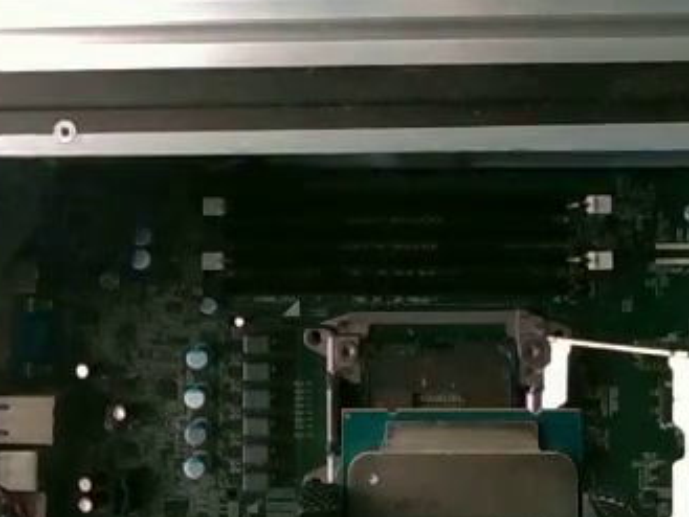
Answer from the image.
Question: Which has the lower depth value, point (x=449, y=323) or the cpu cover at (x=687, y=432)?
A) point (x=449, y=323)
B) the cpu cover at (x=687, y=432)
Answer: B)

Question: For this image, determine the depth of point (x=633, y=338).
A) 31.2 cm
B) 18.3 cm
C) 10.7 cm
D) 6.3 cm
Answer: A)

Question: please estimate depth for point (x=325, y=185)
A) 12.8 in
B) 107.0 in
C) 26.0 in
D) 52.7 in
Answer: A)

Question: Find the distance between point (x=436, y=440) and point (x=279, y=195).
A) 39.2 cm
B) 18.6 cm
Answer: B)

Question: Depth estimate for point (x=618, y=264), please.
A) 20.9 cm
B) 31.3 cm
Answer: B)

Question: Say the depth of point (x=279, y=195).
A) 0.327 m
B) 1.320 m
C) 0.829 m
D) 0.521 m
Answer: A)

